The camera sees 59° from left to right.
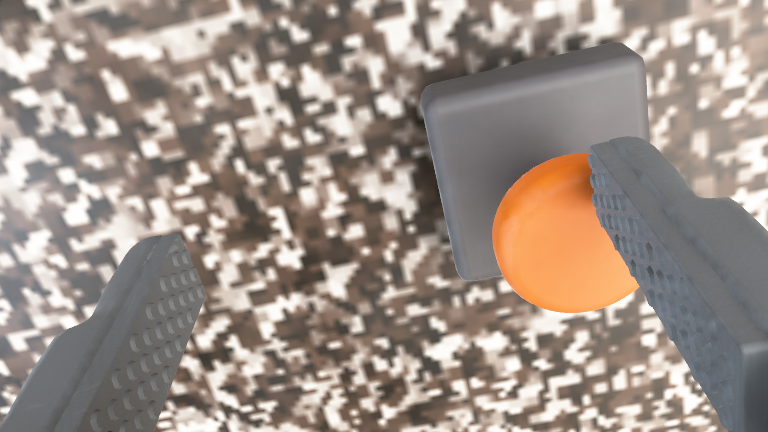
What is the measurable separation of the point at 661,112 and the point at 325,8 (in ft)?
0.305

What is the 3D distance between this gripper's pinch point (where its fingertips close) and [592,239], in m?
0.043

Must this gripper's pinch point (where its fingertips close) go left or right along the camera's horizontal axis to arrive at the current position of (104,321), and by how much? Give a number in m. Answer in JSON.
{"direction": "left", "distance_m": 0.045}

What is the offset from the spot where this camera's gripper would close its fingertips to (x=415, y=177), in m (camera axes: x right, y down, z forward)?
(0.008, -0.012, 0.055)

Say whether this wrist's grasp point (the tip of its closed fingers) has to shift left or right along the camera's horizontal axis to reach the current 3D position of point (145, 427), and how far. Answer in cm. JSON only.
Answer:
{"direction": "left", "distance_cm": 3.8}

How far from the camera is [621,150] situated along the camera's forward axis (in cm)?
12.0

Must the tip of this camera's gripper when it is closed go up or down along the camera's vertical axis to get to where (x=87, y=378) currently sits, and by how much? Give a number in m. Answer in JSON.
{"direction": "down", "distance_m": 0.022}

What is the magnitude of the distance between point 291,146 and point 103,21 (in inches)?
2.19

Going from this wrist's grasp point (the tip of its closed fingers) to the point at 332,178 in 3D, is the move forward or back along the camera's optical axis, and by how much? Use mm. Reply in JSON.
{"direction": "forward", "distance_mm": 54}

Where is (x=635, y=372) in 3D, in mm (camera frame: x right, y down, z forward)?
(83, 52, 224)

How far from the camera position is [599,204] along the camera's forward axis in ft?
0.412

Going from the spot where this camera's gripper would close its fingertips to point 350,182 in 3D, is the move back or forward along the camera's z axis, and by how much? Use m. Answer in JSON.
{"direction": "forward", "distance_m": 0.055}

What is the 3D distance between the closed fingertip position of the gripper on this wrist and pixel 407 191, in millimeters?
58

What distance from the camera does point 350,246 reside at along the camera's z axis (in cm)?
20.0

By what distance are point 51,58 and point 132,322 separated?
96 mm

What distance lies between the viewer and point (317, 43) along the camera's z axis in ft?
0.564

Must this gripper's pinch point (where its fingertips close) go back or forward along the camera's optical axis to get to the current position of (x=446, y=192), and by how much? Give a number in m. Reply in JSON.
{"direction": "forward", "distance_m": 0.038}

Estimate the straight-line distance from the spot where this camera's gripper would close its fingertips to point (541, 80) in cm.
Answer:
5.6

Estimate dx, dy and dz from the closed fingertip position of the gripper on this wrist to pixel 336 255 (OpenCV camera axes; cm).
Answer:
(-1.5, 1.0, 6.6)

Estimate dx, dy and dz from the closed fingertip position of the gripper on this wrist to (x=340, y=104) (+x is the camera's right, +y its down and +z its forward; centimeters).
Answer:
(-1.2, -3.1, 4.5)
